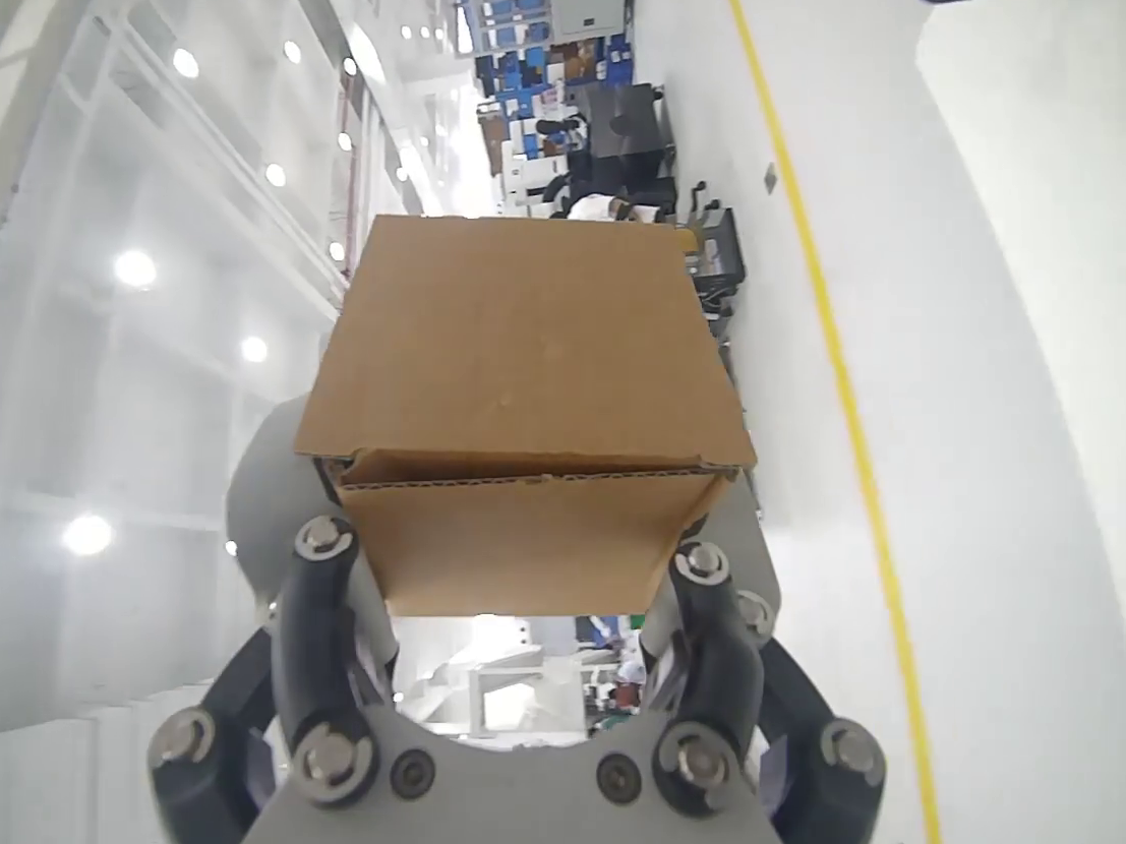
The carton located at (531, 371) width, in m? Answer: approx. 0.083 metres
